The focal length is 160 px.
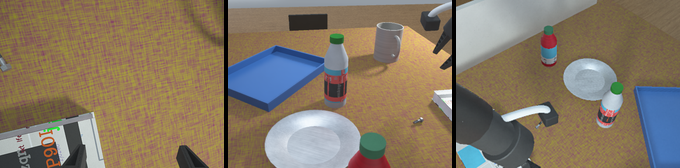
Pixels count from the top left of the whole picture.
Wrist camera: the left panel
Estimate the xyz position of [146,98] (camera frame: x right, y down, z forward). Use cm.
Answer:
(4.5, 1.9, 20.3)

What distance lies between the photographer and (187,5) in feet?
0.66

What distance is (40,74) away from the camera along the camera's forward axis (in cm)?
17.7

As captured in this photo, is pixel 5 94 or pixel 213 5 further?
pixel 213 5

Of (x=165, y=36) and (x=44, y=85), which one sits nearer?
(x=44, y=85)

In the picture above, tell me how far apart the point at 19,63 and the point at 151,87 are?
0.16m

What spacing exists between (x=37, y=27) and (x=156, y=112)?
0.18m

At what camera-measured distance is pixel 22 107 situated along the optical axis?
17.7 centimetres

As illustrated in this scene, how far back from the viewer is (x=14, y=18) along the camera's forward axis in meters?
0.17

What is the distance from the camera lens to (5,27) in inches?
6.58

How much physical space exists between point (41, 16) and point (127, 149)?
19.0 cm

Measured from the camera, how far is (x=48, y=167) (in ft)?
0.54

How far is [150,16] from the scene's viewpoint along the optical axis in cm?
19.4

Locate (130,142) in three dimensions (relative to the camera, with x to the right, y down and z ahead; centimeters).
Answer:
(2.4, 7.7, 20.4)

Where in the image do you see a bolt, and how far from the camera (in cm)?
[4,65], 16.2 cm

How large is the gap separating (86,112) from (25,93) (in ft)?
0.24

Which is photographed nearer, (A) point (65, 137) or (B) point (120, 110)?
(A) point (65, 137)

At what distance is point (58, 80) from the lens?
182 millimetres
